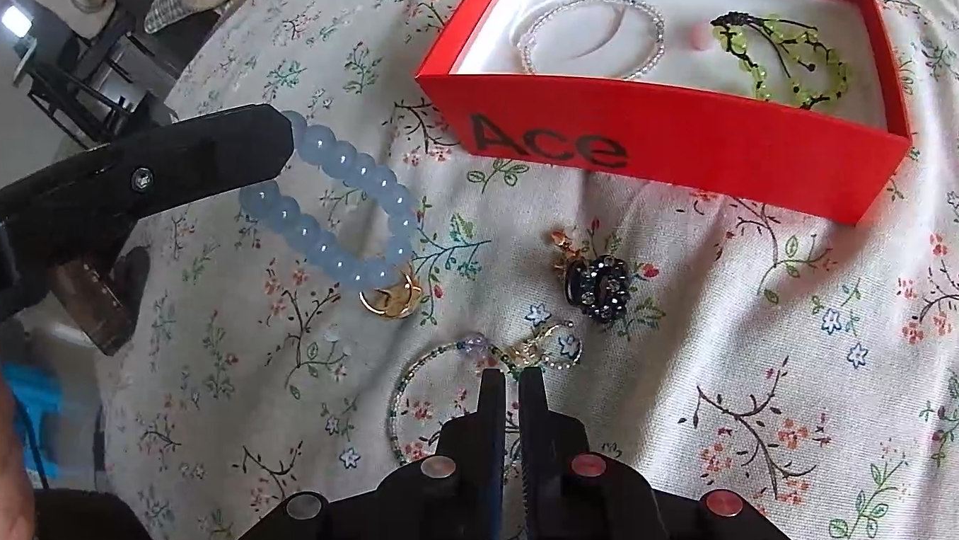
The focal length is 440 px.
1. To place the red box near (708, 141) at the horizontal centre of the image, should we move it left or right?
Left.
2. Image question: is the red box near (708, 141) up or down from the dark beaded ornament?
Up.
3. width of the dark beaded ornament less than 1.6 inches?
Yes.
